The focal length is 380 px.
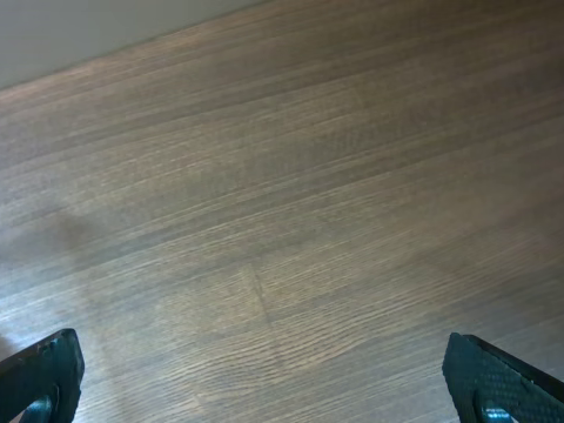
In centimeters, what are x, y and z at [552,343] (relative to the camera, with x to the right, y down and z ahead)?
(22.8, 11.1, 32.4)

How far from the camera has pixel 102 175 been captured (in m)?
0.377

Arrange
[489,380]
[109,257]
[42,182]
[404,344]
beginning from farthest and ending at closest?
[42,182]
[109,257]
[404,344]
[489,380]

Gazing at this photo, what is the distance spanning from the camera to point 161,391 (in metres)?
0.312

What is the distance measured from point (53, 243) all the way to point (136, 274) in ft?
0.291

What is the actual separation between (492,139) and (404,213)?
126mm

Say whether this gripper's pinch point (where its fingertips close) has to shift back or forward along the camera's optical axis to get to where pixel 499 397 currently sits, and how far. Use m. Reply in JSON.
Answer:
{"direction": "back", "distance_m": 0.019}

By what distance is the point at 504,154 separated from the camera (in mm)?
384

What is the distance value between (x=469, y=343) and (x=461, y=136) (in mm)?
351

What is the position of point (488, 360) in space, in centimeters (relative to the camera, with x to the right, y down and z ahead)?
(4.2, 3.1, 7.9)

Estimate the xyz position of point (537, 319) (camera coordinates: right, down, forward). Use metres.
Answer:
(0.220, 0.093, 0.331)

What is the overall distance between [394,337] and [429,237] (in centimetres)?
9.7

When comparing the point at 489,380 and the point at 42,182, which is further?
the point at 42,182

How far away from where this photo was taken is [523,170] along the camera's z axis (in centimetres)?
37.7

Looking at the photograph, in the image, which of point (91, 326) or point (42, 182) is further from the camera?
point (42, 182)

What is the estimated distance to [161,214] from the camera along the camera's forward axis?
1.190 ft

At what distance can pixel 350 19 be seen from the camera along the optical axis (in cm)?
44.2

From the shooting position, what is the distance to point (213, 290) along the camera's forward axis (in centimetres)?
33.9

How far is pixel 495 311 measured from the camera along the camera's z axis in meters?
0.333

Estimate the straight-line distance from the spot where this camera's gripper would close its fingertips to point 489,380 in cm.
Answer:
4.8

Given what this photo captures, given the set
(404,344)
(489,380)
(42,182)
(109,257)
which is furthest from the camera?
(42,182)

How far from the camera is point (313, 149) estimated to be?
1.266 ft

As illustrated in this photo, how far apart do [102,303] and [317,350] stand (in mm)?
194

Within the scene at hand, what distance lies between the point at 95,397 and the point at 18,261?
0.482 ft

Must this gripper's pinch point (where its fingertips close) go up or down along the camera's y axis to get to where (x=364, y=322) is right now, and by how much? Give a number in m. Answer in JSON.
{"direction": "down", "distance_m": 0.061}

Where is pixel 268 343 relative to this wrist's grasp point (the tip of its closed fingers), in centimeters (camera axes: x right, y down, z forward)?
(-0.9, 7.8, 23.0)

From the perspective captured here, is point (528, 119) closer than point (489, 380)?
No
